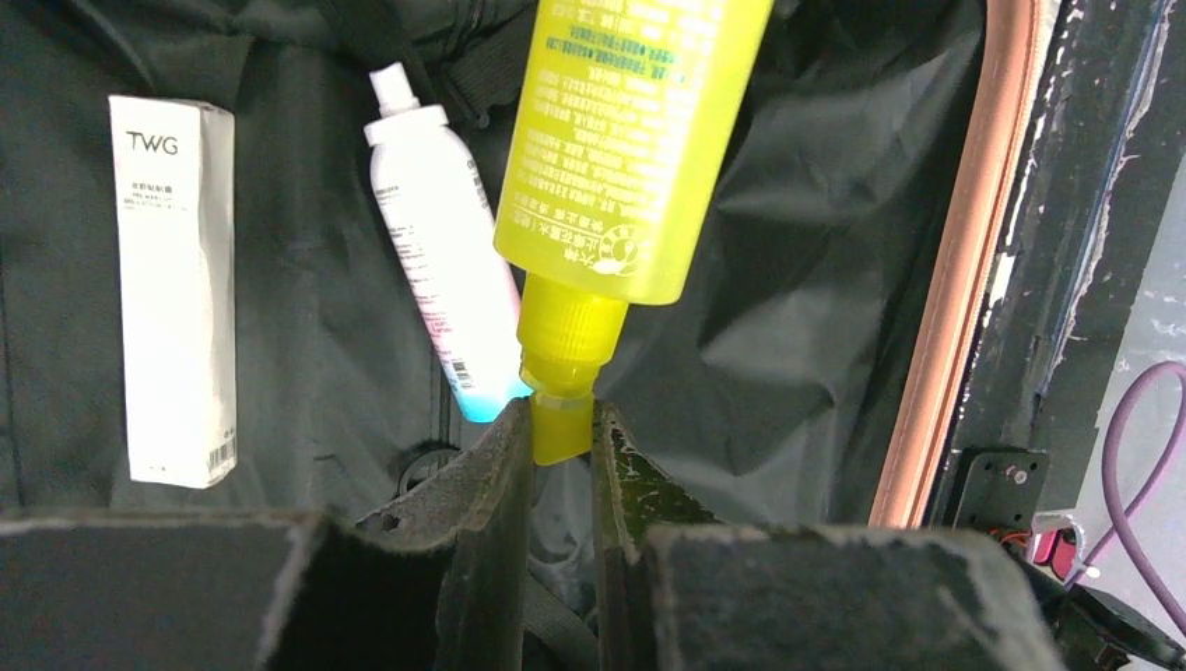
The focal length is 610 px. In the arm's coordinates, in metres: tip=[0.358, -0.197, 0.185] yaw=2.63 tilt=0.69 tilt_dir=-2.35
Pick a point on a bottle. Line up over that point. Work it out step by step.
Bottle: pixel (639, 66)
Going straight down, the gripper lands at: (517, 314)
Offset right in the picture ≈ 0.008 m
Offset up in the picture ≈ 0.073 m
Picture right, in the arm's axes = (cos(yaw), sin(yaw)) = (cos(2.63), sin(2.63)) = (-0.872, 0.490)
Picture up, in the arm's axes = (-sin(yaw), cos(yaw)) = (-0.490, -0.872)
Move = offset right · picture right + offset up · picture up = 0.008 · (-0.872, 0.490) + 0.073 · (-0.490, -0.872) = (-0.043, -0.060) m
Goal = tip + move = (0.358, -0.197) + (-0.043, -0.060) = (0.315, -0.257) m
Length of the move = √((-0.043)² + (-0.060)²) = 0.074 m
Lined up before moving (within 0.02 m)? 0.074 ≥ 0.02, so no
